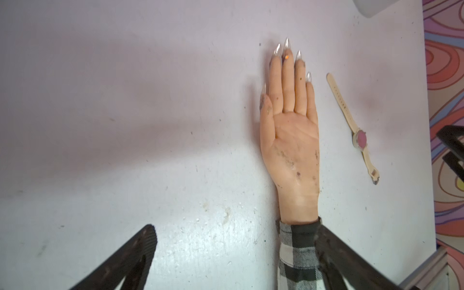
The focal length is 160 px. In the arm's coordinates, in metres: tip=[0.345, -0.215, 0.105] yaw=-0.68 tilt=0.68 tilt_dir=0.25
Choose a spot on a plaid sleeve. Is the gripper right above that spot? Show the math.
Plaid sleeve: pixel (295, 254)
Where the gripper would land: (196, 197)
Error right in the image ≈ 0.104 m
Error up in the image ≈ -0.062 m
Image right, in the arm's axes = (cos(yaw), sin(yaw)) = (cos(-0.68), sin(-0.68)) = (0.778, -0.629)
Image up, in the arm's axes = (-sin(yaw), cos(yaw)) = (0.629, 0.778)
Move = error right * image right + error up * image up = 0.104 * (0.778, -0.629) + (-0.062) * (0.629, 0.778) = (0.042, -0.114) m
Goal = tip + move = (0.345, -0.215) + (0.042, -0.114) = (0.387, -0.329) m
Length of the move = sqrt(0.042^2 + (-0.114)^2) = 0.121 m
Lined up (within 0.02 m)? 0.121 >= 0.02, so no
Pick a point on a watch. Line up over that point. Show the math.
Watch: pixel (359, 139)
Where the gripper would land: (196, 197)
Error right in the image ≈ 0.290 m
Error up in the image ≈ 0.066 m
Image right, in the arm's axes = (cos(yaw), sin(yaw)) = (cos(-0.68), sin(-0.68)) = (0.778, -0.629)
Image up, in the arm's axes = (-sin(yaw), cos(yaw)) = (0.629, 0.778)
Move = error right * image right + error up * image up = 0.290 * (0.778, -0.629) + 0.066 * (0.629, 0.778) = (0.267, -0.131) m
Goal = tip + move = (0.345, -0.215) + (0.267, -0.131) = (0.612, -0.346) m
Length of the move = sqrt(0.267^2 + (-0.131)^2) = 0.297 m
Lined up before moving (within 0.02 m)? 0.297 >= 0.02, so no
